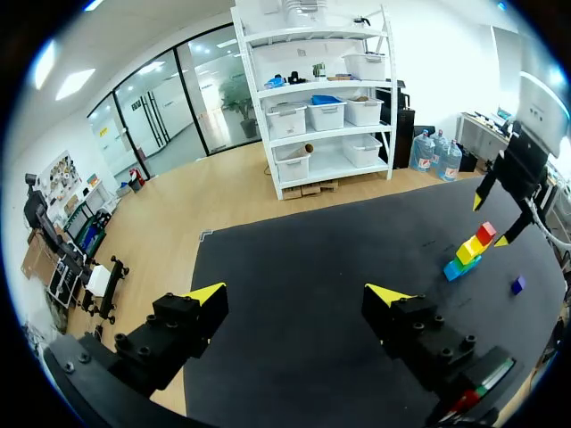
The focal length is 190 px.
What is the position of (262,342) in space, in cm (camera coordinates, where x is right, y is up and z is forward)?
(-5.2, -20.8, 26.0)

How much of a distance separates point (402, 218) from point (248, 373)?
1.514 ft

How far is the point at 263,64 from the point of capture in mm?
1263

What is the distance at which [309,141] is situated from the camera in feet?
6.101

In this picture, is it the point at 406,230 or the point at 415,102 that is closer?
the point at 406,230

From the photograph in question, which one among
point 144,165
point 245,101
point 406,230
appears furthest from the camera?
point 144,165

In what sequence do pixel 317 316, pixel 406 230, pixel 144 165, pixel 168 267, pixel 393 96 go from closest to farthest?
1. pixel 317 316
2. pixel 406 230
3. pixel 393 96
4. pixel 168 267
5. pixel 144 165

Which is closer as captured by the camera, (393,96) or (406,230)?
(406,230)

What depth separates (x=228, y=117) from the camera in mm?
2613

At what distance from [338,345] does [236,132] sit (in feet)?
10.597

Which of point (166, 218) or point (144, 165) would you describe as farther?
point (144, 165)

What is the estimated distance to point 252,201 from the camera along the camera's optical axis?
70.90 inches

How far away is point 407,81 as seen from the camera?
136.6 cm

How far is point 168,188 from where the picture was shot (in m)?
2.408

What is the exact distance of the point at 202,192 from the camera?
211.6 cm

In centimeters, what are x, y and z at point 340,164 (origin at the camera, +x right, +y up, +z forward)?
(44.6, 51.5, 172.7)

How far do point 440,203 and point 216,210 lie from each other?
1.834 metres

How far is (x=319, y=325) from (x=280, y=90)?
139.3 centimetres

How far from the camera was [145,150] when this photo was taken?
2.572m

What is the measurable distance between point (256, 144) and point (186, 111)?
137.5 centimetres

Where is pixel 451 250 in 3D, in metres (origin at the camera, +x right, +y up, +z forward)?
(0.361, -0.074, 0.313)

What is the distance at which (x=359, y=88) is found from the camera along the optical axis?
147.4 cm

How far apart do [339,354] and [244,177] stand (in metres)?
2.165
